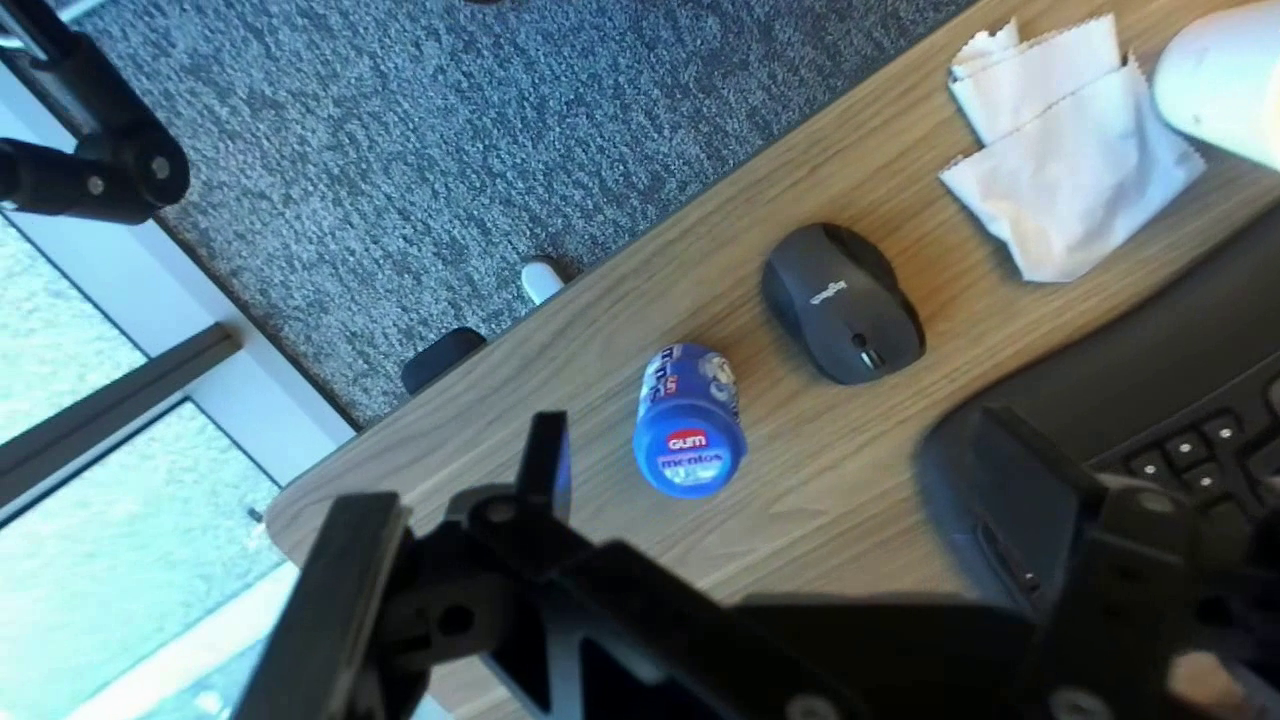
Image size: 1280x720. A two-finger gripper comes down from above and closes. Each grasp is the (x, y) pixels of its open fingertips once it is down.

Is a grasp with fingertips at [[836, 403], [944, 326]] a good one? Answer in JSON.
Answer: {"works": false, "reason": "off_balance"}

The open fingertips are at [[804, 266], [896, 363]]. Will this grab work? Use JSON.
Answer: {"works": false, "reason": "too_narrow"}

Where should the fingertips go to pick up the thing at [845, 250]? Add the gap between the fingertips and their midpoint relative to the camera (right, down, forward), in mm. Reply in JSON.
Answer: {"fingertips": [[781, 351], [907, 255]], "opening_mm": 88, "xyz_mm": [118, -32, 423]}

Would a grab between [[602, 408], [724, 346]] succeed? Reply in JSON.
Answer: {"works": false, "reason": "slips"}

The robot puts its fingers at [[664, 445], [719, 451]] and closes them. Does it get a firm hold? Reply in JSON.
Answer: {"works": false, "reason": "too_narrow"}

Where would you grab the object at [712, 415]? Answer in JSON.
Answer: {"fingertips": [[618, 422], [764, 431]]}

